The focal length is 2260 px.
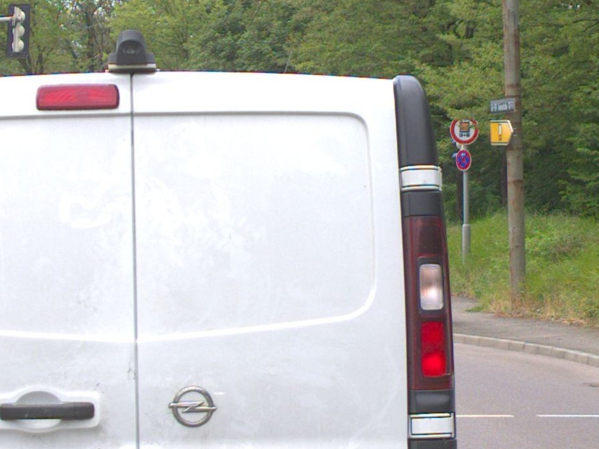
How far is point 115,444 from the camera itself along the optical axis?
6066mm

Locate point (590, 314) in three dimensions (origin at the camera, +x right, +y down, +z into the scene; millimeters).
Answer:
(3799, 1172, 29694)

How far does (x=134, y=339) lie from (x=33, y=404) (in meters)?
0.32

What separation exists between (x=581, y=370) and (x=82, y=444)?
17102 mm

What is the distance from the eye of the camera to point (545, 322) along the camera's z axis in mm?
30226

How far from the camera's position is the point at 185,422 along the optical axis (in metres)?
6.05

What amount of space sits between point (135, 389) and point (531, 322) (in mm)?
24683

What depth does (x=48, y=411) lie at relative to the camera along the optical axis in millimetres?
6053

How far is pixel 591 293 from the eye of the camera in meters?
30.7

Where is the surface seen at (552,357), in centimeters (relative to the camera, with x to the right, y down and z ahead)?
(279, 146, 2498)

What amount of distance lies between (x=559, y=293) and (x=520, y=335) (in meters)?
4.88

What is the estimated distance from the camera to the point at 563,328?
28.4 metres

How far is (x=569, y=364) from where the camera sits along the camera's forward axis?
2377cm

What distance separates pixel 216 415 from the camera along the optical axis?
6029mm

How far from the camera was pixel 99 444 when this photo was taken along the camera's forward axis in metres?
6.05

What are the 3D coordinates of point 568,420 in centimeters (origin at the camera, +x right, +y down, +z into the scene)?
(206, 149, 1732)

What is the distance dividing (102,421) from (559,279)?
2656 centimetres
